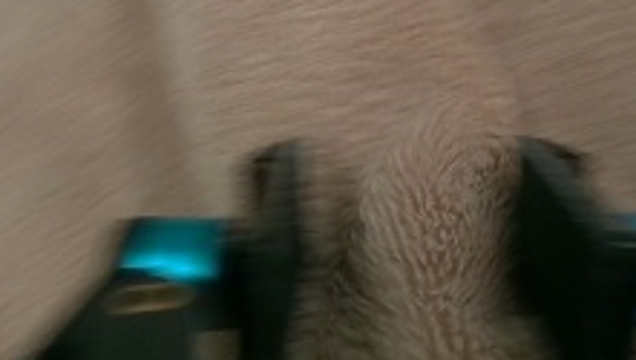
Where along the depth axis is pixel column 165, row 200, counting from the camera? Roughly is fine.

0.15 meters

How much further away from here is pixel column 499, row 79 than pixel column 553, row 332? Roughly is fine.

0.05 meters

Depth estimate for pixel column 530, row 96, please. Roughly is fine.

0.14 meters

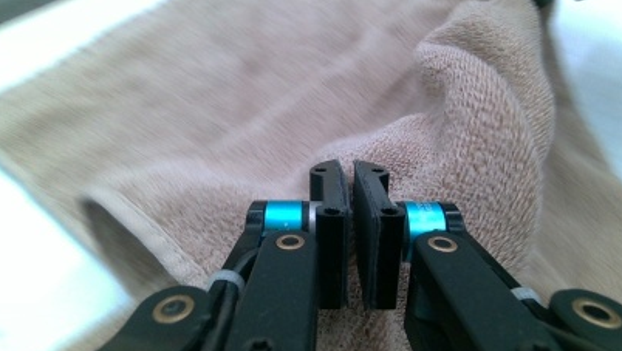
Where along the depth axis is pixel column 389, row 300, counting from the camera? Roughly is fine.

0.08 meters

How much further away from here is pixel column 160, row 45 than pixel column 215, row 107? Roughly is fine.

0.04 meters

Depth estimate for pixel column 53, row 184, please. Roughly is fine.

0.20 meters

